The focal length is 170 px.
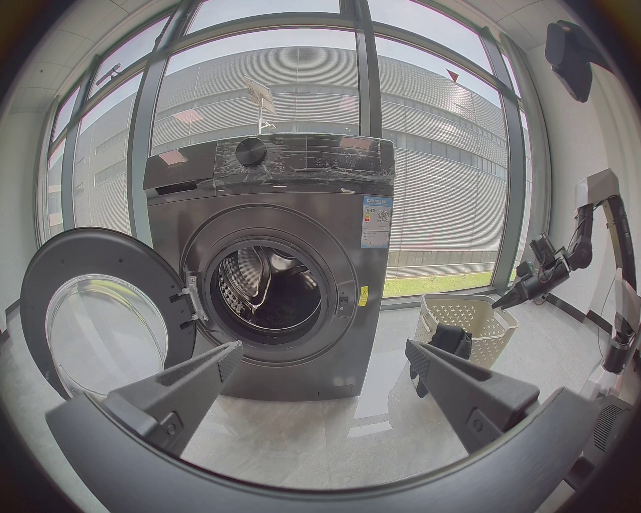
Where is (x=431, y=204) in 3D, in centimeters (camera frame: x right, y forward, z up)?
(74.4, 100.9, 34.6)

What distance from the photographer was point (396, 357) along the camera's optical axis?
0.741 metres

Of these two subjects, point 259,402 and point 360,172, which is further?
point 259,402

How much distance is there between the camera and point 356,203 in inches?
13.58

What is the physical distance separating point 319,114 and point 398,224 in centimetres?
81.7

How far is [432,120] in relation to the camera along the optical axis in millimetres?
829

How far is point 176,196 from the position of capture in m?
0.308

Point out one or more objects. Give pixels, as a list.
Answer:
- drum (269,293)

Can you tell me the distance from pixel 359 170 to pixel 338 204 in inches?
3.16

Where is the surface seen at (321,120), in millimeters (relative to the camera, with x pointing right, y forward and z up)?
(7, 831, 773)

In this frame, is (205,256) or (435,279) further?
(435,279)

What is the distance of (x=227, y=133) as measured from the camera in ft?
2.693

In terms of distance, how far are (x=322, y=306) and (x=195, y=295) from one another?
331 mm

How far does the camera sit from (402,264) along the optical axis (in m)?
1.140

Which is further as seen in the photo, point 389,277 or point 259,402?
point 389,277

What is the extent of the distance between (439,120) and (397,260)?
103.1cm

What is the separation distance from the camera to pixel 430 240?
3.580 feet

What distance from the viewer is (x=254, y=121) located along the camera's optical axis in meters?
0.813
